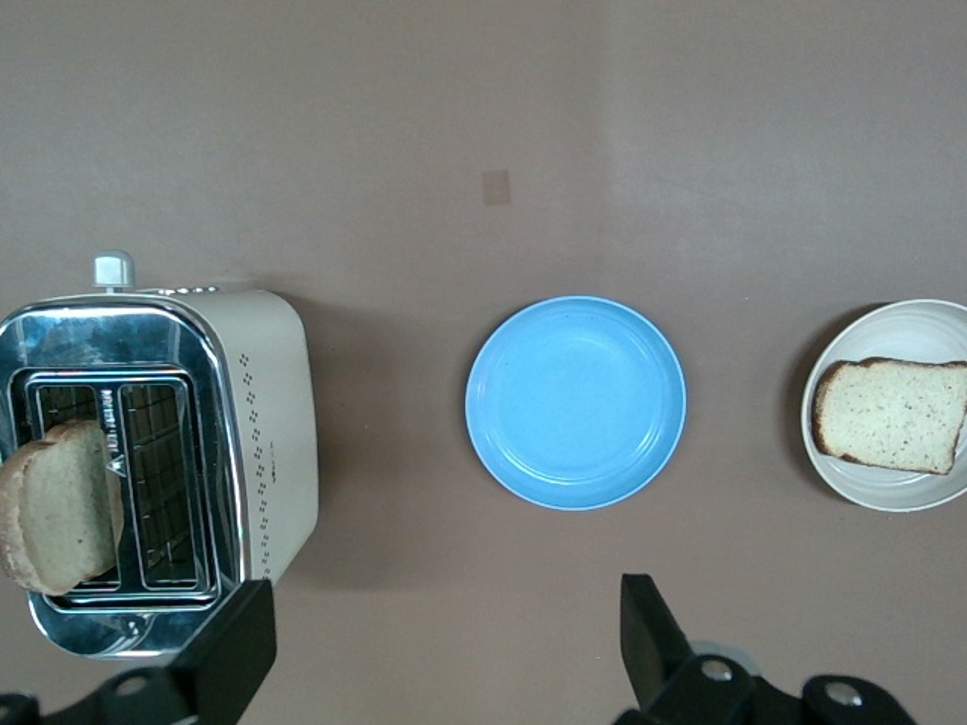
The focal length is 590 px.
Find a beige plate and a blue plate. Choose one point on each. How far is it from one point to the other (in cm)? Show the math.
Beige plate: at (893, 493), depth ~ 54.7 cm
Blue plate: at (576, 404), depth ~ 54.2 cm
Gap across the image ~ 31.2 cm
Depth gap = 54.7 - 54.2 = 0.5 cm
Distance = sqrt(gap across the image**2 + depth gap**2) = sqrt(31.2**2 + 0.5**2) = 31.2 cm
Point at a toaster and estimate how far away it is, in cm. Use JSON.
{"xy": [228, 438], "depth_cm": 37.2}
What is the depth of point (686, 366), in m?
0.543
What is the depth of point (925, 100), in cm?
50.4
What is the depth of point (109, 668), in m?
0.600
